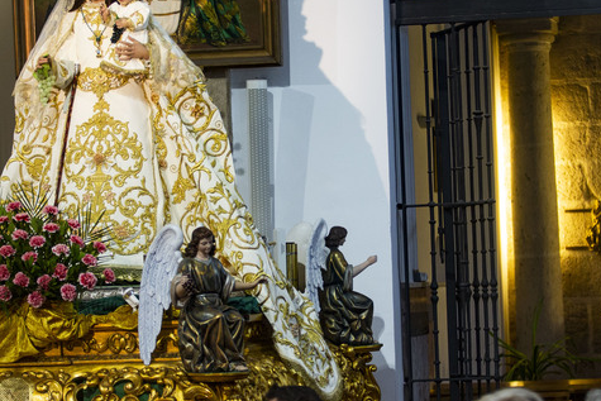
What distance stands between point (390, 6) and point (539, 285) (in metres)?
4.95

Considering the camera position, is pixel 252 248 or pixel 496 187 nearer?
pixel 252 248

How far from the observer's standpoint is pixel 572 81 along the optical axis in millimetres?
14591

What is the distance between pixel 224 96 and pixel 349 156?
2.81ft

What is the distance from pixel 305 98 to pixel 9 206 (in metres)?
2.54

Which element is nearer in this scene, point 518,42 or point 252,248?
point 252,248

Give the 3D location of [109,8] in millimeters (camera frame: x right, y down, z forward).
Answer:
(-1008, -1014, 8424)

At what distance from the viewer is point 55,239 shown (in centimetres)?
772

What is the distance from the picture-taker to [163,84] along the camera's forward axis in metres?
8.40

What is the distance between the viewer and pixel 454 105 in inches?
386

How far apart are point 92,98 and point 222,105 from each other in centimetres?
153

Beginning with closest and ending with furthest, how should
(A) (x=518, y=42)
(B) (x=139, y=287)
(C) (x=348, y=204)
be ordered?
(B) (x=139, y=287) < (C) (x=348, y=204) < (A) (x=518, y=42)

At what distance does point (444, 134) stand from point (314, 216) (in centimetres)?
101

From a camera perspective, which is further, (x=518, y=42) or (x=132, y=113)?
(x=518, y=42)

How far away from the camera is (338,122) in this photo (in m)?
9.82

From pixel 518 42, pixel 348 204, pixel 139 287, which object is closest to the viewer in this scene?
pixel 139 287

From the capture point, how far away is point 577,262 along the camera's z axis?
47.7 feet

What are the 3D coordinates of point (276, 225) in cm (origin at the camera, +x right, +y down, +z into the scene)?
(-15, 16, 985)

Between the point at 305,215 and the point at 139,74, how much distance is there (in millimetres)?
1869

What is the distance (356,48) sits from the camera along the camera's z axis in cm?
985

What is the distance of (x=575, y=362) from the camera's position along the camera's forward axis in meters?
14.0

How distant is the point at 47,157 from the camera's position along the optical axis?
8459 millimetres

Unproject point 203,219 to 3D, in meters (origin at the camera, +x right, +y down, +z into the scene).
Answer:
(-0.51, 0.10, 8.27)
